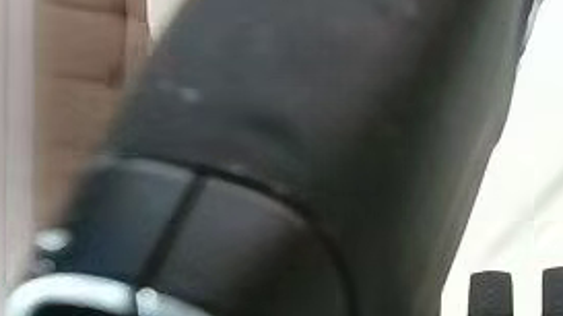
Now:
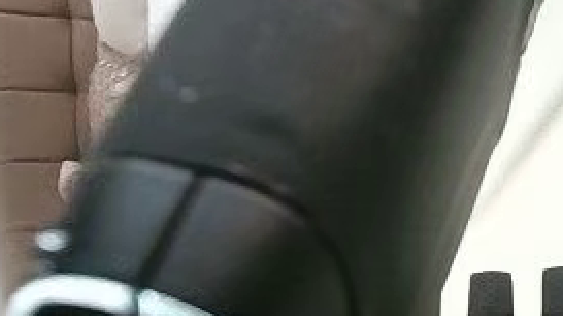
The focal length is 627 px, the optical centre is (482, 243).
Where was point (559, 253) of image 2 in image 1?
out of view
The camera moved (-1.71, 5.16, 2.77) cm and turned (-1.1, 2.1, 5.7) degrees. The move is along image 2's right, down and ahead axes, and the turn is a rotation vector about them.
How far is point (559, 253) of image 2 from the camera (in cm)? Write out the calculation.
Same point in image 1: out of view, so can't triangulate
Depth by eye ≈ 41.8 cm
